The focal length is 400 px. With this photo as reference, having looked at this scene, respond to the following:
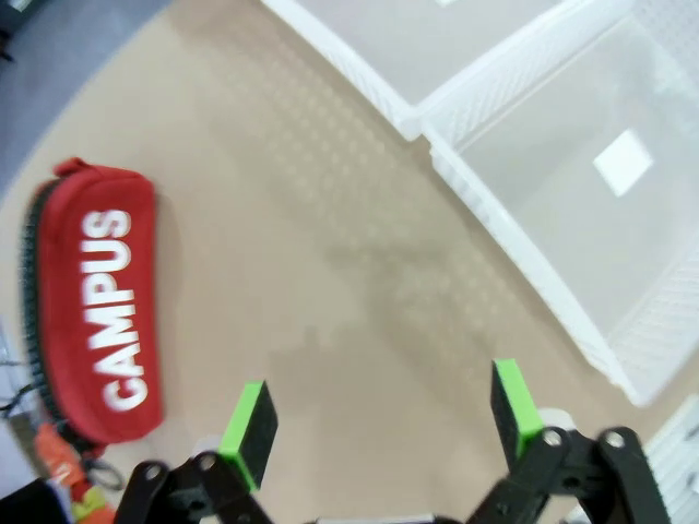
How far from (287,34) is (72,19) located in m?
2.195

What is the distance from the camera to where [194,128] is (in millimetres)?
294

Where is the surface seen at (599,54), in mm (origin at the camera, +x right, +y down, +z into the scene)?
(212, -184, 256)

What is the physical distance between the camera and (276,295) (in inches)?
11.14

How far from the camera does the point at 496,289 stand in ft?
0.875

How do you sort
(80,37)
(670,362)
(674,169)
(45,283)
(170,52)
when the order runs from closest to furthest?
(670,362), (45,283), (674,169), (170,52), (80,37)

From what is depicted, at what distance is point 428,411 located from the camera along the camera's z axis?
0.270 metres

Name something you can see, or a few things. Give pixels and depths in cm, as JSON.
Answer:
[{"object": "pouch", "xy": [92, 295], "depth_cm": 24.4}, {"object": "baskets", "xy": [525, 250], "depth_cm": 19.2}]

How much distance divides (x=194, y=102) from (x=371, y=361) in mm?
253

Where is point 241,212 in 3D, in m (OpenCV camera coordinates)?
(-0.082, -0.042, 0.288)

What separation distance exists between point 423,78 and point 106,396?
0.330 meters

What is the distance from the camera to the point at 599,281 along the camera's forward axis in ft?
0.834

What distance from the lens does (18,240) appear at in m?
0.315

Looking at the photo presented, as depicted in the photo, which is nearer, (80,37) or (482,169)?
(482,169)

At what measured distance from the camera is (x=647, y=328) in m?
0.227

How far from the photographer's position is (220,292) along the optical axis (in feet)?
0.944

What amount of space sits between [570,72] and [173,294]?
0.368 meters

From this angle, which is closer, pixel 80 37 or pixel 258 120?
pixel 258 120
